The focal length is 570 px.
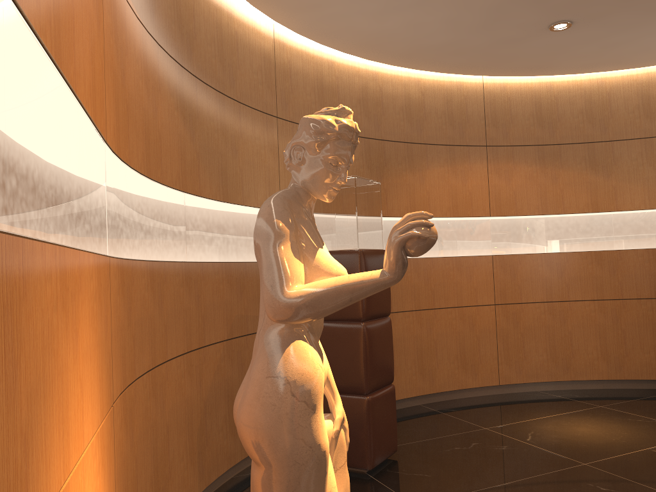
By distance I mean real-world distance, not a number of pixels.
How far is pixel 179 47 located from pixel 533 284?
432 cm

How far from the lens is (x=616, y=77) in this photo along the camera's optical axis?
19.7 feet

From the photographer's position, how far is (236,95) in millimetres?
4052

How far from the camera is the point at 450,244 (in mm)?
5802

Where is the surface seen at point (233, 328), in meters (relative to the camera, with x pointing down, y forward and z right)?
(0.56, 3.84, -0.64)

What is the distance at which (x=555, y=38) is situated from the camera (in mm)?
4987

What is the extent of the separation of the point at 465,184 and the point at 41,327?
5261 mm

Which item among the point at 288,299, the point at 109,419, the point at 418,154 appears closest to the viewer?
the point at 288,299

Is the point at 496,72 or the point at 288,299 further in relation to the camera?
the point at 496,72

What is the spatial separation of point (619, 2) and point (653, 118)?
2011mm

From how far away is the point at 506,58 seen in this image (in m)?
5.42

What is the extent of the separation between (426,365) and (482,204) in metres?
1.77

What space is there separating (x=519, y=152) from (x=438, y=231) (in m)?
1.27

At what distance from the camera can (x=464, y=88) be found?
234 inches

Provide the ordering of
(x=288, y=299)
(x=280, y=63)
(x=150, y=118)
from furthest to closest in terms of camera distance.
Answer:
1. (x=280, y=63)
2. (x=150, y=118)
3. (x=288, y=299)

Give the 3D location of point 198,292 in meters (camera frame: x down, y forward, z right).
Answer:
(0.28, 3.41, -0.78)

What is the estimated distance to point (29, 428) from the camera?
3.20ft

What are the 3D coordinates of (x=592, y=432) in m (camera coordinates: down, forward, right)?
(1.47, 4.49, 2.09)

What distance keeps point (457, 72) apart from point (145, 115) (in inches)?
153

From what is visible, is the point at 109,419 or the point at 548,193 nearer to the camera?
the point at 109,419

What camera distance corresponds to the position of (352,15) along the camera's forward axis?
4.37 m

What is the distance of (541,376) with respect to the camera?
594cm

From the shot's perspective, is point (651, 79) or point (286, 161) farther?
point (651, 79)
